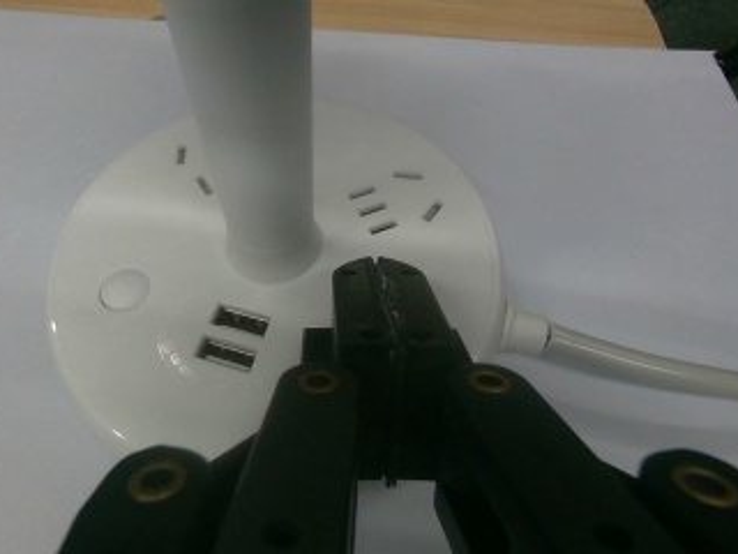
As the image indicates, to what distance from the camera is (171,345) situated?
113 millimetres

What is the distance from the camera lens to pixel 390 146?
153mm

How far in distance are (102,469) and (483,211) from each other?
123 mm

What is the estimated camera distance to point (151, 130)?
18.9 cm

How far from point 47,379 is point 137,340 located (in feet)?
0.153

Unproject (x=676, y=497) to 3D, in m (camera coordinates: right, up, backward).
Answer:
(0.034, -0.025, -0.059)

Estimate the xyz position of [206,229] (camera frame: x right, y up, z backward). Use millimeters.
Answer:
(-44, 13, -131)

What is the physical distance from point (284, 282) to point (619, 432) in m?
0.100

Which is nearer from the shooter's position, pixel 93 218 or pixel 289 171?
pixel 289 171

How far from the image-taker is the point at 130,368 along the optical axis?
10.8 centimetres

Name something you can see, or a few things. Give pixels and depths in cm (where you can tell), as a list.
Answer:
- round button (123, 287): 11.9 cm
- white cord (667, 370)

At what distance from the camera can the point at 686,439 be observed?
143mm

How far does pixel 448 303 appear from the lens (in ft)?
0.412

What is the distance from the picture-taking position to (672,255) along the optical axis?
17.6 centimetres

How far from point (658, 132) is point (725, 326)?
0.084 m

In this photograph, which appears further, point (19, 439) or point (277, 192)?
point (19, 439)

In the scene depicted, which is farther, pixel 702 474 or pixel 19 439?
pixel 19 439

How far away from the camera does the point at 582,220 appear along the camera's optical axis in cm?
18.1
